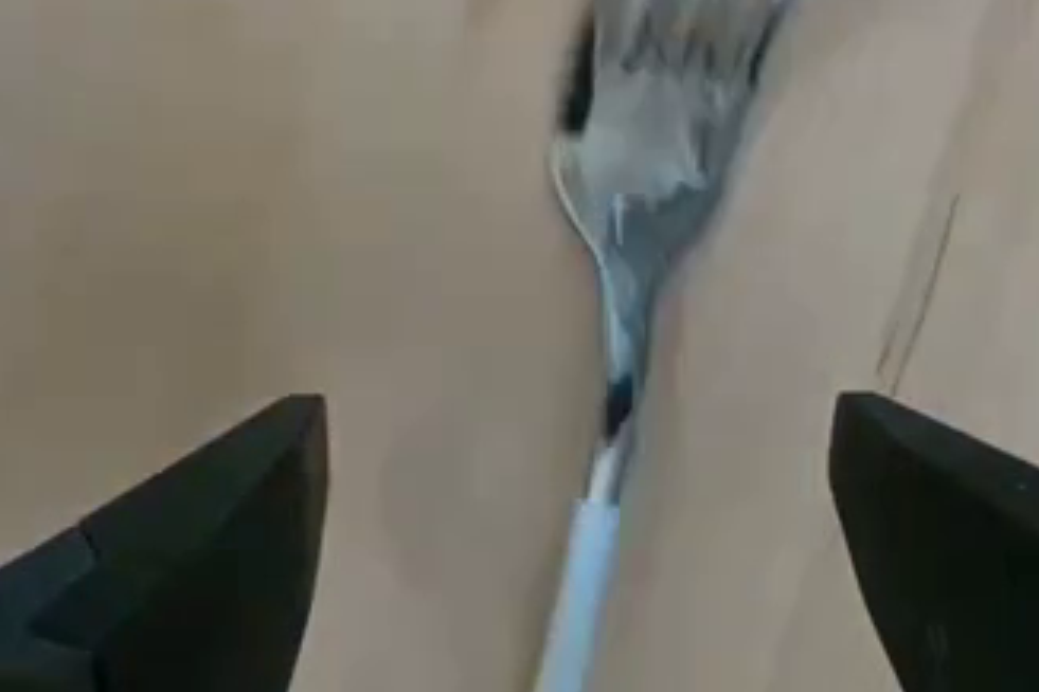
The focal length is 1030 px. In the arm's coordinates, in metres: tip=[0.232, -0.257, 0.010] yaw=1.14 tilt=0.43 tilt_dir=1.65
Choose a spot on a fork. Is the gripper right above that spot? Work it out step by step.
Fork: pixel (637, 192)
Where the gripper would land: (529, 402)
Gap right in the image ≈ 0.014 m
Gap up in the image ≈ 0.025 m
Image right, in the arm's axes = (cos(yaw), sin(yaw)) = (cos(1.14), sin(1.14)) = (0.418, 0.909)
Image up, in the arm's axes = (-sin(yaw), cos(yaw)) = (-0.909, 0.418)
Move = gap right × image right + gap up × image up = 0.014 × (0.418, 0.909) + 0.025 × (-0.909, 0.418) = (-0.017, 0.023) m
Goal = tip + move = (0.232, -0.257) + (-0.017, 0.023) = (0.215, -0.234) m
Distance to move = √((-0.017)² + 0.023²) = 0.029 m
Lined up (within 0.02 m)? 0.029 ≥ 0.02, so no
